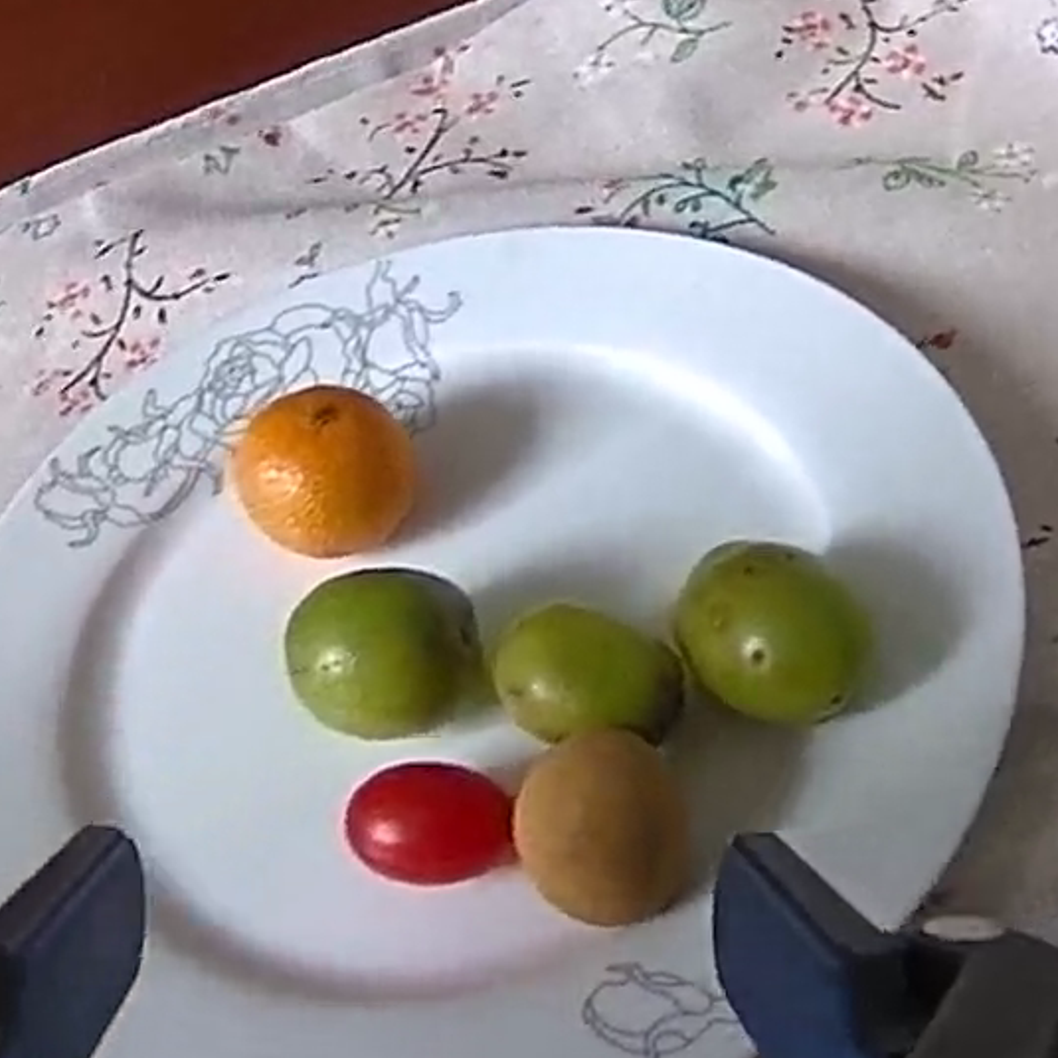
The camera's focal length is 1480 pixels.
If the red tomato at 424,823 and the brown fruit at 600,805 got mixed up and traded places, where would the brown fruit at 600,805 sit relative to the red tomato at 424,823 afterward, left or right?
[A] right
[B] left
B

Using column numbers that increase to the right, is the column of the brown fruit at 600,805 the bigger number compared with the red tomato at 424,823?
[A] yes
[B] no
A

